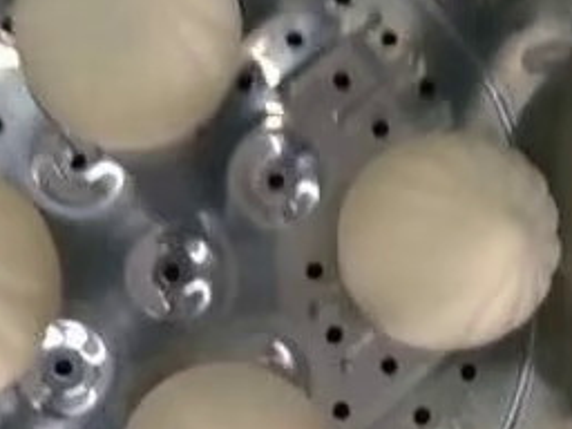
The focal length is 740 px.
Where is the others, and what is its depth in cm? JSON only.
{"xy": [126, 27], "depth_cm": 22.9}
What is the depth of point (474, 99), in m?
0.27
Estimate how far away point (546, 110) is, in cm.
23.9
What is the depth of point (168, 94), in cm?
23.6
